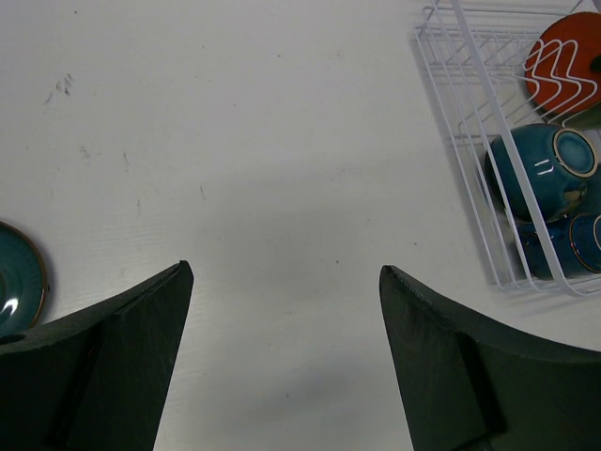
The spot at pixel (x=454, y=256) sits 43 cm from the camera.
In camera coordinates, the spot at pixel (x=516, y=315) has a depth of 43 cm.
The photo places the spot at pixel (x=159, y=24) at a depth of 44 cm.
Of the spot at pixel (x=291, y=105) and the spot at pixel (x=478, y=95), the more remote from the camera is the spot at pixel (x=478, y=95).
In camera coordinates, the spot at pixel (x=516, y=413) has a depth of 6 cm.
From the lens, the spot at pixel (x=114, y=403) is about 9 cm away.
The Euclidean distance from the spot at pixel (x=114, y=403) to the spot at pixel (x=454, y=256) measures 41 cm.
